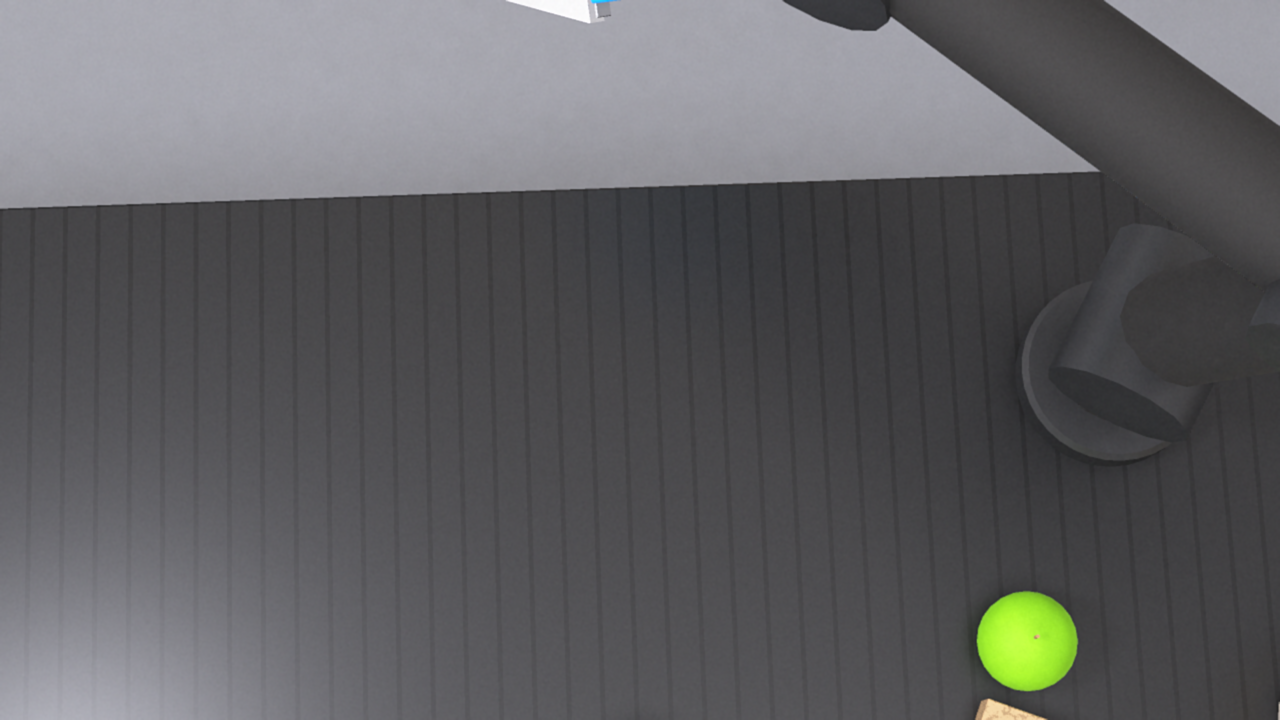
### Camera distance of the spot at pixel (203,164)? Answer in a sentence.
It's roughly 2.56 meters from the lens.

### Camera-wise, the spot at pixel (1243,90) or the spot at pixel (1239,157), which is closer? Tell me briefly.
Going with the spot at pixel (1239,157).

### distance camera the spot at pixel (1022,610)
Tell me briefly.
1.55 meters or so.

### Determine whether the spot at pixel (374,509) or the spot at pixel (996,60) is closer to the camera. Tell me briefly.
The spot at pixel (996,60).

